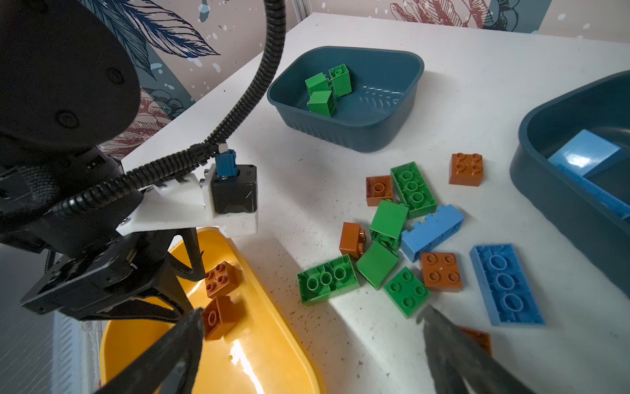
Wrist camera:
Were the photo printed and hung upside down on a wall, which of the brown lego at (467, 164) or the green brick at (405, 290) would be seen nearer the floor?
the brown lego

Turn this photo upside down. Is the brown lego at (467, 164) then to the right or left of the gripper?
left

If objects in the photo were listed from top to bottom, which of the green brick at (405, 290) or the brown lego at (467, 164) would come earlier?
the brown lego

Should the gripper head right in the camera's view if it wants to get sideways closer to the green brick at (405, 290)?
yes

